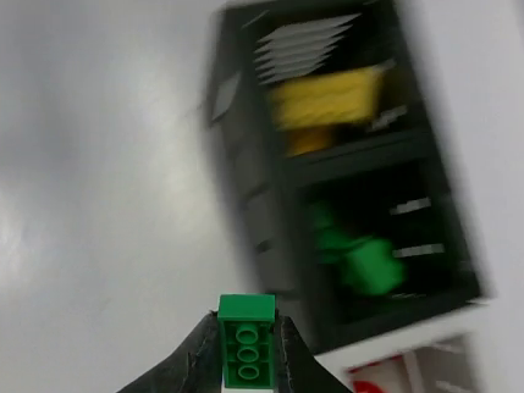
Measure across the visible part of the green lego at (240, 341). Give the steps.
True size ≈ 1.2 cm
Edge pixels: (222, 341), (271, 341)
Size in pixels = 271 - 222 = 49 px
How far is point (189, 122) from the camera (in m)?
0.372
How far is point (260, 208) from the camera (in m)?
0.269
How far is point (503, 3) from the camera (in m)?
0.429
